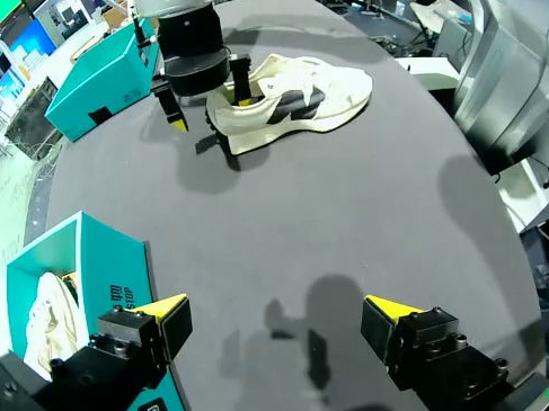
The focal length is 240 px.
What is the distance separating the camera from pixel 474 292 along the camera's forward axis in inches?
9.56

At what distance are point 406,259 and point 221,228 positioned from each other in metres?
0.263

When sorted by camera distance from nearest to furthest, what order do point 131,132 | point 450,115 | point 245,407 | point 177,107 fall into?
point 245,407 → point 177,107 → point 131,132 → point 450,115

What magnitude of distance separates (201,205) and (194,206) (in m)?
0.012

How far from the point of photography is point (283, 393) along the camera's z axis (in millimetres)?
235

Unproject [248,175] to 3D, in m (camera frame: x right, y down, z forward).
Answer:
(-0.040, -0.047, 0.366)

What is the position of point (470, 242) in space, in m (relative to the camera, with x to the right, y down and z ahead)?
(0.301, 0.055, 0.273)

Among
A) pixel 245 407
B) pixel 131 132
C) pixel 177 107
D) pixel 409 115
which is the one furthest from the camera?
pixel 131 132

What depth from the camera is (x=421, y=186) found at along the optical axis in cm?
32.1

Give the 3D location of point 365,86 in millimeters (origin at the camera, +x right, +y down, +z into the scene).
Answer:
(159, -215, 366)

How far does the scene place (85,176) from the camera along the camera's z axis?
1.423 ft

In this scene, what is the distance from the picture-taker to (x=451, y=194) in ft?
1.009

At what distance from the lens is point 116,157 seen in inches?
17.11

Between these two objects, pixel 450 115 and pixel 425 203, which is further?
pixel 450 115

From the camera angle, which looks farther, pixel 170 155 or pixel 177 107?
pixel 170 155

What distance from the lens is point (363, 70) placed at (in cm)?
44.3

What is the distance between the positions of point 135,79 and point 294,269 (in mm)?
555

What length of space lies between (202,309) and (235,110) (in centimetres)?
27.9

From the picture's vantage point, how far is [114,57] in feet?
2.012

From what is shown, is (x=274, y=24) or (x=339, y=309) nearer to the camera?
(x=339, y=309)

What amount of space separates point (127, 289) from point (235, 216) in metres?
0.186

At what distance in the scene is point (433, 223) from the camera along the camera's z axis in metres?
0.295

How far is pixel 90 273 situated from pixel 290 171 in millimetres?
306
